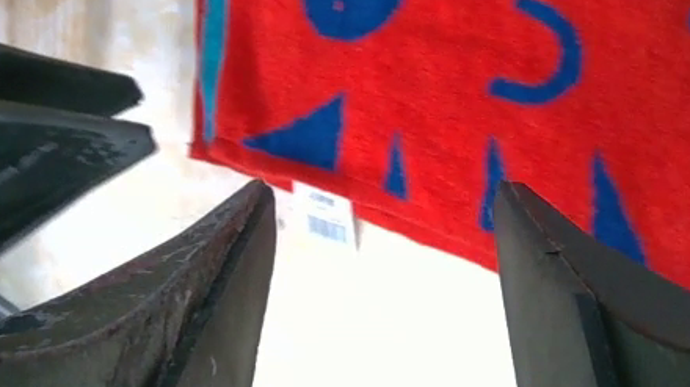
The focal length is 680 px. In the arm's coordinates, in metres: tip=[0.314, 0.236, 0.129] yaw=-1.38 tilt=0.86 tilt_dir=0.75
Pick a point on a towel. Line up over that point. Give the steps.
Towel: pixel (446, 55)
Spot straight below the gripper: (543, 120)
Offset right in the picture: about -0.038 m
Offset up in the picture: about 0.021 m
Picture right, in the arm's axes = (cos(yaw), sin(yaw)) = (cos(-1.38), sin(-1.38)) = (0.190, -0.982)
Picture up, in the arm's axes = (-sin(yaw), cos(yaw)) = (0.982, 0.190)
Move = offset right * picture right + offset up * picture up = -0.038 * (0.190, -0.982) + 0.021 * (0.982, 0.190) = (0.013, 0.041) m
New position = tip + move = (0.314, 0.236) + (0.013, 0.041) = (0.327, 0.277) m
Length of the move = sqrt(0.013^2 + 0.041^2) = 0.043 m
Lined up before the move (within 0.02 m)? 0.043 >= 0.02, so no
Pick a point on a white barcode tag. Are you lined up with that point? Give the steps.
White barcode tag: pixel (325, 213)
Spot straight below the gripper: (543, 120)
Offset right in the picture: about -0.107 m
Offset up in the picture: about -0.057 m
Picture right, in the arm's axes = (cos(yaw), sin(yaw)) = (cos(-1.38), sin(-1.38)) = (0.190, -0.982)
Picture up, in the arm's axes = (-sin(yaw), cos(yaw)) = (0.982, 0.190)
Move = offset right * picture right + offset up * picture up = -0.107 * (0.190, -0.982) + (-0.057) * (0.982, 0.190) = (-0.076, 0.094) m
New position = tip + move = (0.314, 0.236) + (-0.076, 0.094) = (0.238, 0.330) m
Length of the move = sqrt((-0.076)^2 + 0.094^2) = 0.121 m
Lined up (within 0.02 m)? 0.121 >= 0.02, so no
